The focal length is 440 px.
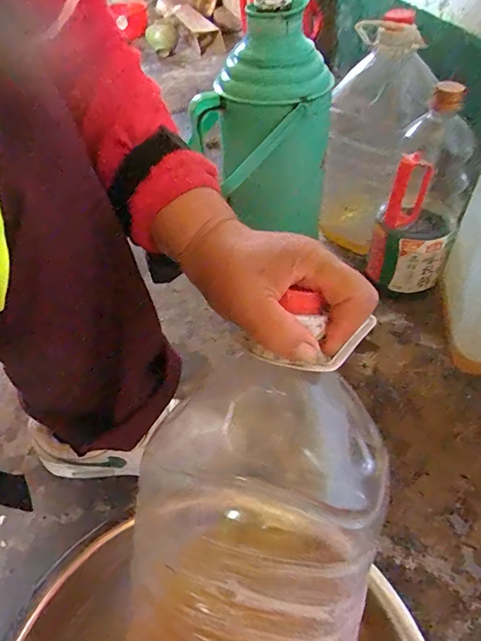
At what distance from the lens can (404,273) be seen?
66.8 cm

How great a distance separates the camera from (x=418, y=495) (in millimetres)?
495

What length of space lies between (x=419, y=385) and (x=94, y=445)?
430mm

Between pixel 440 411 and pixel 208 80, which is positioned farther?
pixel 208 80

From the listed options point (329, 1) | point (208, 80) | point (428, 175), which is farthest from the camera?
point (208, 80)

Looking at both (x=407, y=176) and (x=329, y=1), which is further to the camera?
(x=329, y=1)

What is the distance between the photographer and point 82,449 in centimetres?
39.0

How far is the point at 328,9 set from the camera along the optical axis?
3.746 ft

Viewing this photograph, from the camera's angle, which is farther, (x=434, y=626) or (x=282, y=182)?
(x=282, y=182)

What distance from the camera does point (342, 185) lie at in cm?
69.9

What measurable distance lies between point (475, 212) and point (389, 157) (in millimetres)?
135

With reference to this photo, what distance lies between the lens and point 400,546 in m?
0.457

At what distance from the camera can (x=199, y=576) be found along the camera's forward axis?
0.834ft

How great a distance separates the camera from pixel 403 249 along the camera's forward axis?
0.636 m

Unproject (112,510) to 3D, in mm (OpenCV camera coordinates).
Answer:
(-146, 217, 492)

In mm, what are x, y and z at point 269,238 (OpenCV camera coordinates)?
(18, -52, 279)

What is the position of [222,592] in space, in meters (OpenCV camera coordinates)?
(-0.011, 0.158, 0.249)

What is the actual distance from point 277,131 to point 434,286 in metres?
0.329

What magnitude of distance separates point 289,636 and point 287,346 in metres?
0.166

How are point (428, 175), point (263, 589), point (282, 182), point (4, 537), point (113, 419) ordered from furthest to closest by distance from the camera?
point (282, 182) > point (428, 175) > point (4, 537) > point (113, 419) > point (263, 589)

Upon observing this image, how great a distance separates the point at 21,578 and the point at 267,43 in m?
0.643

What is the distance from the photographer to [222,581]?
0.821 ft

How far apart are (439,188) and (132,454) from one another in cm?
55.0
